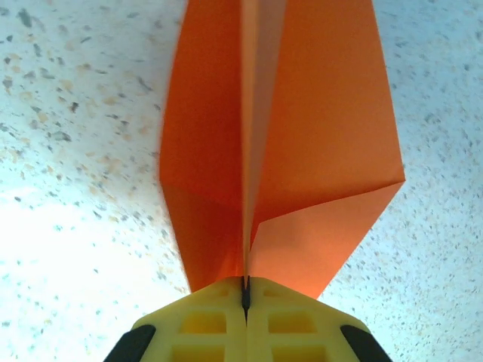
The sideways and vertical offset from the gripper's axis to the orange paper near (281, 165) is 17 millimeters to the right and 18 millimeters up.
The camera sees the orange paper at a depth of 141 millimeters.
